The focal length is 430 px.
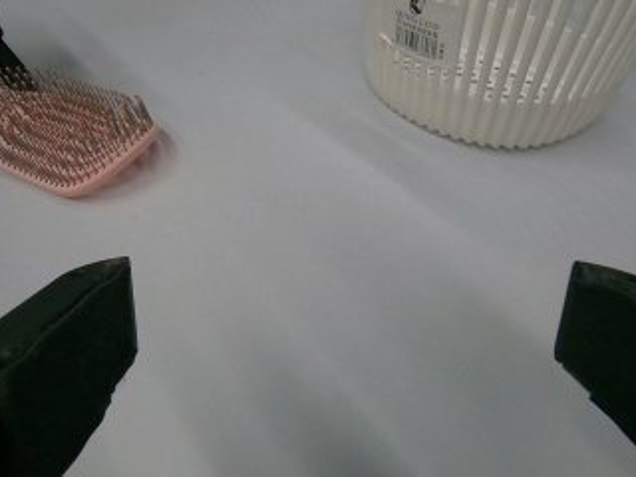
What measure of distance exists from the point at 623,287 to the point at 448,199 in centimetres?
14.8

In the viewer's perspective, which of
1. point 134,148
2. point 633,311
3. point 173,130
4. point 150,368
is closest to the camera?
point 633,311

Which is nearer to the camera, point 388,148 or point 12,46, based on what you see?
point 388,148

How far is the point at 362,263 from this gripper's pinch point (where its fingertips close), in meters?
0.087

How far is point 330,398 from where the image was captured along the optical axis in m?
0.160

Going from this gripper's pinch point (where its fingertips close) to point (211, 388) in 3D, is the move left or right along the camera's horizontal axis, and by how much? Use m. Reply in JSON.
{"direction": "left", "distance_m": 0.045}

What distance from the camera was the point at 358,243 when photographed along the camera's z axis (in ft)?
0.675

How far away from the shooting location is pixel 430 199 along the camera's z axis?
0.724 feet

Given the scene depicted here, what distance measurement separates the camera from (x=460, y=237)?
20.5 cm

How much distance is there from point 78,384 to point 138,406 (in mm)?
105

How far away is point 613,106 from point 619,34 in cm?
7.8

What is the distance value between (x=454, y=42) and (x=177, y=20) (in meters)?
0.271

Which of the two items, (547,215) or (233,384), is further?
(547,215)

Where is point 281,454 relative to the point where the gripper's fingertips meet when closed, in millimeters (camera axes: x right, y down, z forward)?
(-17, 68, 36)

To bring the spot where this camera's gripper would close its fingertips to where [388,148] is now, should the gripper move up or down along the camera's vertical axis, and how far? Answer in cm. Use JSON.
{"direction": "up", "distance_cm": 5.8}

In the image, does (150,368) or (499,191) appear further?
(499,191)

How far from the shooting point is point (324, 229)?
21.2cm

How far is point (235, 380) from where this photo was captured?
0.166 m

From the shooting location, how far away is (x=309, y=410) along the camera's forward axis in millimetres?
158

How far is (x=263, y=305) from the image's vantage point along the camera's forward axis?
187 millimetres

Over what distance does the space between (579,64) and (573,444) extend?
162 mm

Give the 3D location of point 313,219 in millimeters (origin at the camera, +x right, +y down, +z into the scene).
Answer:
(-3, -9, 217)

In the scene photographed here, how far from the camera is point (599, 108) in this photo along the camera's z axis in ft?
0.763

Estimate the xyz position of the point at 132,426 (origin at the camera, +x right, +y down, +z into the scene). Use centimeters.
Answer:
(-6.9, 7.0, 15.7)

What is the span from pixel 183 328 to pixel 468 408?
116 mm

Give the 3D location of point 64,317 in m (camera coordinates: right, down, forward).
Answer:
(-0.040, 0.012, 0.067)

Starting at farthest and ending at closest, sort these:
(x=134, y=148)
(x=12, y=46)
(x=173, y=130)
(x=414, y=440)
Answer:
(x=12, y=46), (x=173, y=130), (x=134, y=148), (x=414, y=440)
